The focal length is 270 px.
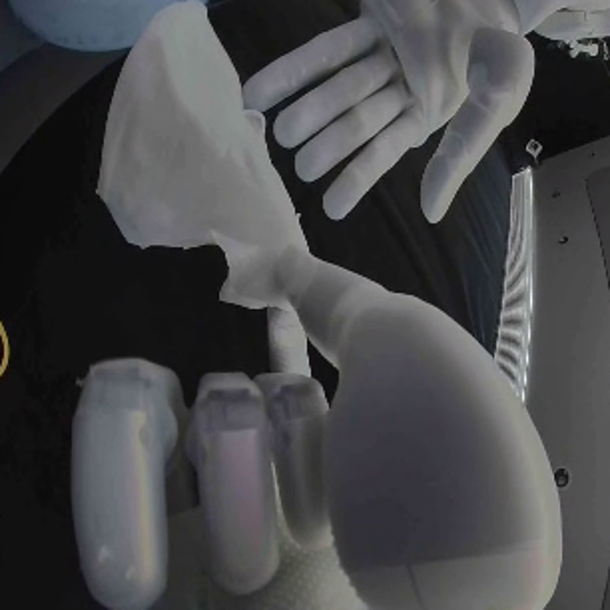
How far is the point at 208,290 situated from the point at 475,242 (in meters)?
1.488

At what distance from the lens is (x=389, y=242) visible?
945 mm

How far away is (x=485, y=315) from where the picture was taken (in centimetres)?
133.7

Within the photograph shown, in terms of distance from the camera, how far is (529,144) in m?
1.837

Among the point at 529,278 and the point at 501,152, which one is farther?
the point at 501,152

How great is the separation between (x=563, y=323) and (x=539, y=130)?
1719 mm

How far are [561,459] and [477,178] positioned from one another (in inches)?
59.13

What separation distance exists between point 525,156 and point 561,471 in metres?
2.382

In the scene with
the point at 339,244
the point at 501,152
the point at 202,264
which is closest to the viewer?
the point at 202,264

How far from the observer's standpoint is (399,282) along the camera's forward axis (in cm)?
95.0

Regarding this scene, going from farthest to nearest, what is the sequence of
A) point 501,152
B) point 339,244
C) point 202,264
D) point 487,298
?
point 501,152
point 487,298
point 339,244
point 202,264

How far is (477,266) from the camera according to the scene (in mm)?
1351

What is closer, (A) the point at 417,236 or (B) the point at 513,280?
(A) the point at 417,236

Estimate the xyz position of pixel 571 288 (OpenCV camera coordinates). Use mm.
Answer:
(1599, -146, 1114)

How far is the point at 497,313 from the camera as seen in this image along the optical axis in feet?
4.758

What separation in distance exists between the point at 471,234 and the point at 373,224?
2.806 ft

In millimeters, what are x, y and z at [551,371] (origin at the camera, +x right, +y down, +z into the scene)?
(1321, 251, 1026)

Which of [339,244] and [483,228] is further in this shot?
[483,228]

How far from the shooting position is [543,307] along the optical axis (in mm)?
1244

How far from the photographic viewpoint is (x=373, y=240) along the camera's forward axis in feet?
2.958

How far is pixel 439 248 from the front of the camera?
3.725ft

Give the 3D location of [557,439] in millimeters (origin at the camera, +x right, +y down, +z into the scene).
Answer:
(1199, 485, 834)

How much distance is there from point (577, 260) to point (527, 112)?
4.516 ft
